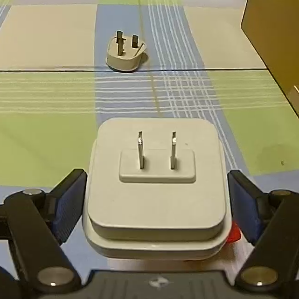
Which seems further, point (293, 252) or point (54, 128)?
point (54, 128)

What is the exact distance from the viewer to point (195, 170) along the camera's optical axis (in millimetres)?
137

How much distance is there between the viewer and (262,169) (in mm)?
349

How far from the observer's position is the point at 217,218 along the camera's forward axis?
0.124 meters

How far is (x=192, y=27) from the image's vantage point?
20.24 inches

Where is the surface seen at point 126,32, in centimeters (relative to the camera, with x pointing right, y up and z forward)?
(-3.5, 16.9, 48.7)

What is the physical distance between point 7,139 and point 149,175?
0.253 m

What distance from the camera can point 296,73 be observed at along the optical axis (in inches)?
15.63

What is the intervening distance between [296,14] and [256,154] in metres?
0.176

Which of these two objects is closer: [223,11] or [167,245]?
[167,245]

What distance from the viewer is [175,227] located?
12.3cm

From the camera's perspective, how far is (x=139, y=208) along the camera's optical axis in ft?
0.420

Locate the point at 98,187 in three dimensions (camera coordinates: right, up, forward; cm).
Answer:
(-2.0, -1.5, 13.4)

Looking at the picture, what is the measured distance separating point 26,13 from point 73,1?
0.083m

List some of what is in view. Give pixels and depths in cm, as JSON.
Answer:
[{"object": "white square power adapter", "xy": [157, 182], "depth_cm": 13.5}, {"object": "small white three-pin plug", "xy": [125, 54], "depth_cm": 42.1}, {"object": "checked tablecloth", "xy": [17, 94], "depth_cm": 38.3}]

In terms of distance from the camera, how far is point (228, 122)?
39.1 cm

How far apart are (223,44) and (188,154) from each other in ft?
1.307

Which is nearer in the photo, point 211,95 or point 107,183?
point 107,183
